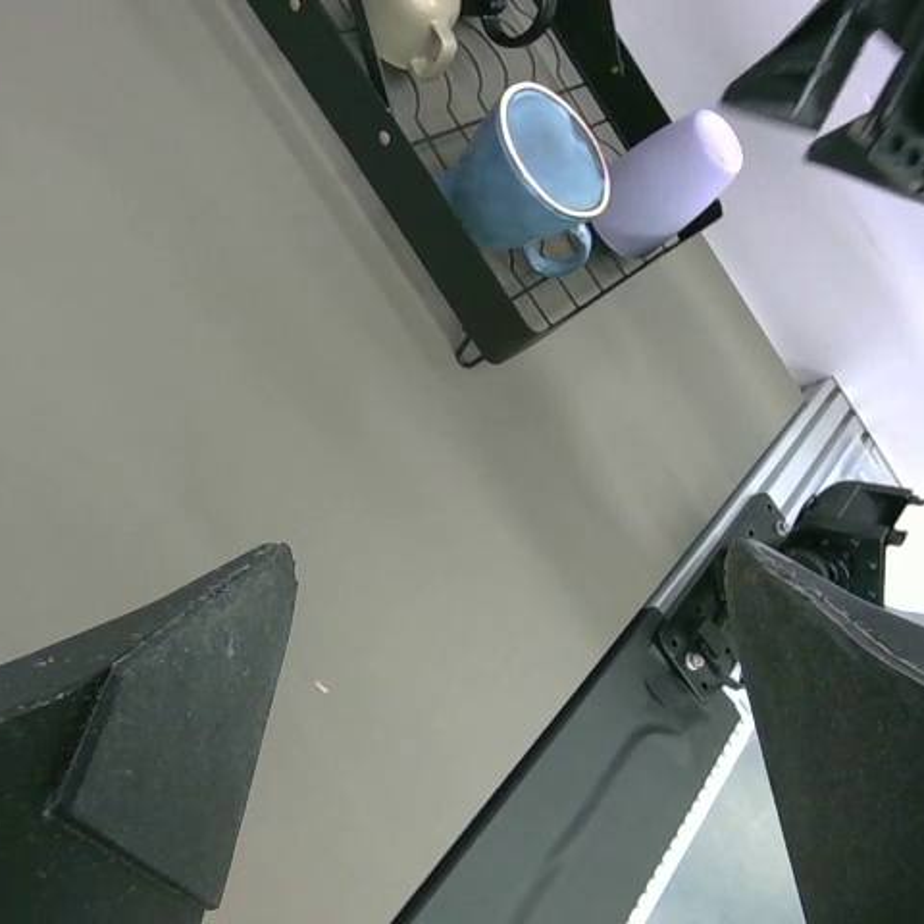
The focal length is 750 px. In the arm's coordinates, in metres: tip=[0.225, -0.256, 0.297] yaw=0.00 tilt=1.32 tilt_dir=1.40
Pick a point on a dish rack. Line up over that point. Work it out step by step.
Dish rack: pixel (335, 62)
Going straight down, the gripper lands at: (191, 687)
Error right in the picture ≈ 0.013 m
Error up in the picture ≈ 0.367 m
Picture right, in the arm's axes = (cos(yaw), sin(yaw)) = (cos(0.00), sin(0.00)) = (1.000, 0.000)
Picture up, in the arm's axes = (-sin(yaw), cos(yaw)) = (0.000, 1.000)
Move = error right × picture right + error up × picture up = 0.013 × (1.000, 0.000) + 0.367 × (0.000, 1.000) = (0.013, 0.367) m
Target = tip + move = (0.225, -0.256) + (0.013, 0.367) = (0.238, 0.111) m
Distance to move = √(0.013² + 0.367²) = 0.367 m
Lined up before the move (within 0.02 m)? 0.367 ≥ 0.02, so no
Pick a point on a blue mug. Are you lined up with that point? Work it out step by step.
Blue mug: pixel (528, 181)
Going straight down, the gripper lands at: (191, 687)
Error right in the picture ≈ 0.123 m
Error up in the picture ≈ 0.291 m
Picture right, in the arm's axes = (cos(yaw), sin(yaw)) = (cos(0.00), sin(0.00)) = (1.000, 0.000)
Picture up, in the arm's axes = (-sin(yaw), cos(yaw)) = (0.000, 1.000)
Move = error right × picture right + error up × picture up = 0.123 × (1.000, 0.000) + 0.291 × (0.000, 1.000) = (0.123, 0.291) m
Target = tip + move = (0.225, -0.256) + (0.123, 0.291) = (0.348, 0.035) m
Distance to move = √(0.123² + 0.291²) = 0.316 m
Lined up (within 0.02 m)? 0.316 ≥ 0.02, so no
